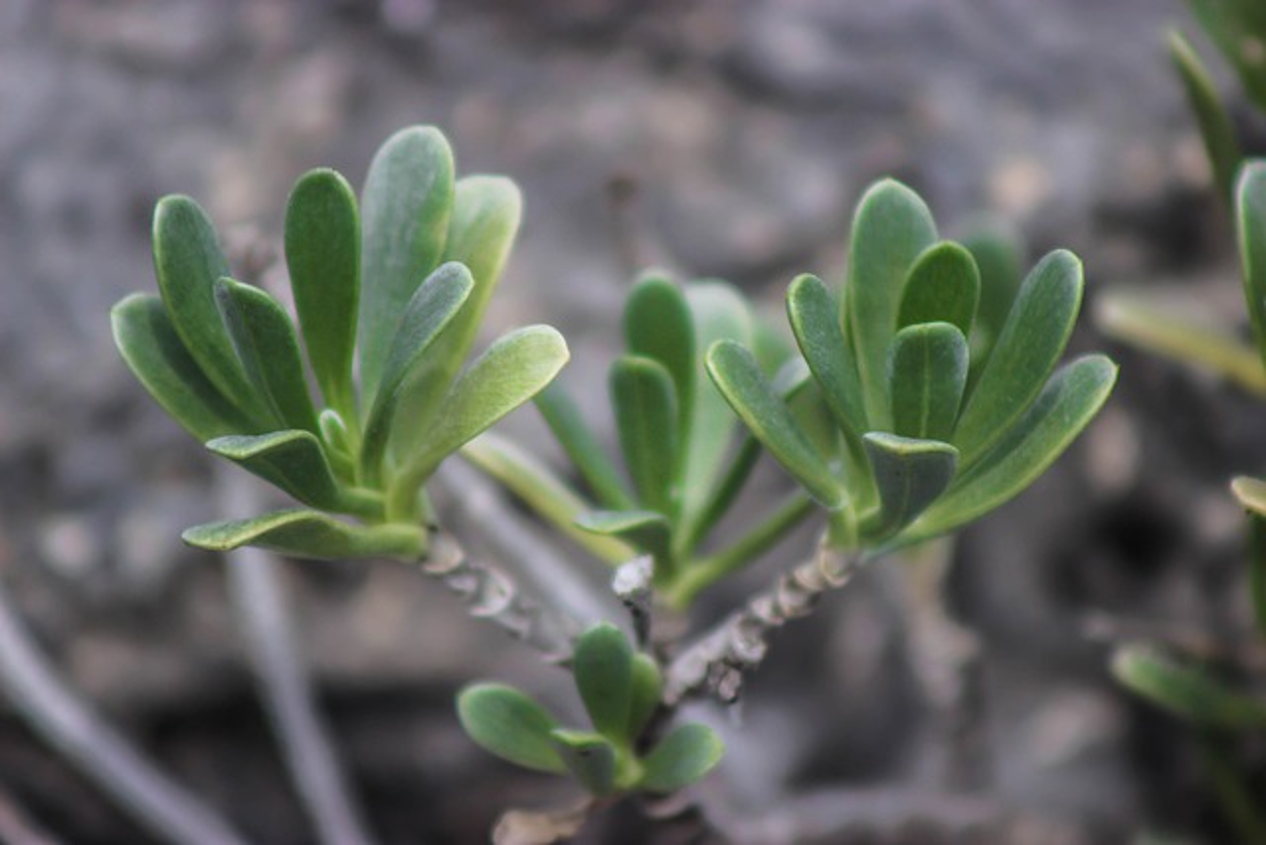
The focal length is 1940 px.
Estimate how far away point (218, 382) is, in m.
0.266
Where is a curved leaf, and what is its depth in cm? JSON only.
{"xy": [325, 278], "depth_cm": 26.4}
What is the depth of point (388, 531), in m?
0.273
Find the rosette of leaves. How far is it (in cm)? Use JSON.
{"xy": [345, 341], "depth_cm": 27.2}
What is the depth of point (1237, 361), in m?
0.370
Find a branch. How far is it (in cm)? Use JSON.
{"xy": [754, 628], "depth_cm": 28.2}
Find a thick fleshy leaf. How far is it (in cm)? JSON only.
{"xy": [485, 264], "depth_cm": 27.6}
